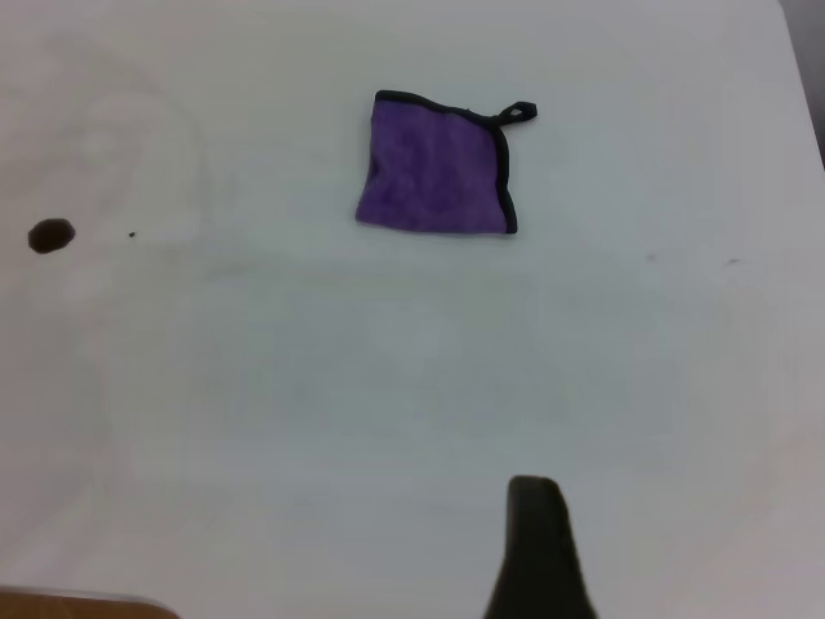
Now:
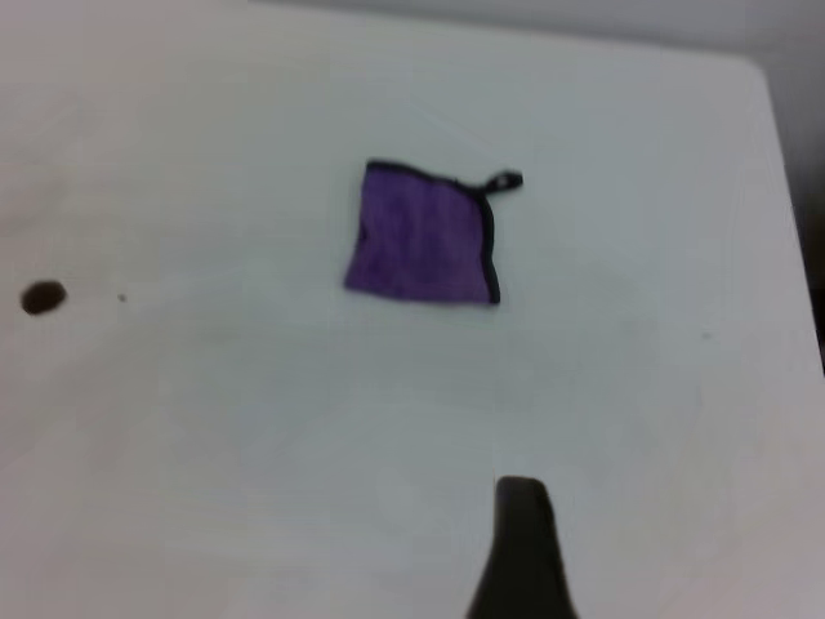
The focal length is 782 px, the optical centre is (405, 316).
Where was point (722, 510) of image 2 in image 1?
[754, 428]
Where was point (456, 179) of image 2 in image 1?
[469, 111]
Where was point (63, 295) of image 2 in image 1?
[72, 234]
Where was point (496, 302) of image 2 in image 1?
[513, 230]
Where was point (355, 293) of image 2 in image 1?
[368, 225]
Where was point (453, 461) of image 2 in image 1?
[473, 386]
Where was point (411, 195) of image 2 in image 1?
[423, 127]
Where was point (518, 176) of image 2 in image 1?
[532, 109]
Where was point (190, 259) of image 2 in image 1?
[199, 197]
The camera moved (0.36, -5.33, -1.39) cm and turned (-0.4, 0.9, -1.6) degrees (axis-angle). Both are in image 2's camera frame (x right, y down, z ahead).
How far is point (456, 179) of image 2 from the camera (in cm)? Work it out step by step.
In image 1: (469, 111)
Lens distortion: small
With the camera's turn undone = (469, 111) rotated by (0.4, -0.9, 1.6) degrees = (463, 107)
Shift in y = 107 − 179 = -72 px
Pixels from centre = 107 − 316 = -209 px
Depth = (focal length × move down − pixels from centre × move ahead) / shift = (782 × (-5.33) − (-209) × (-1.39)) / (-72) = (-4168.06 − 290.51) / (-72) = -4458.57 / (-72) = 61.9 cm
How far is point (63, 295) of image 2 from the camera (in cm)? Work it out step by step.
In image 1: (72, 234)
Lens distortion: small
With the camera's turn undone = (72, 234) rotated by (0.4, -0.9, 1.6) degrees = (60, 218)
Shift in y = 218 − 295 = -77 px
Pixels from centre = 218 − 316 = -98 px
Depth = (focal length × move down − pixels from centre × move ahead) / shift = (782 × (-5.33) − (-98) × (-1.39)) / (-77) = (-4168.06 − 136.22) / (-77) = -4304.28 / (-77) = 55.9 cm
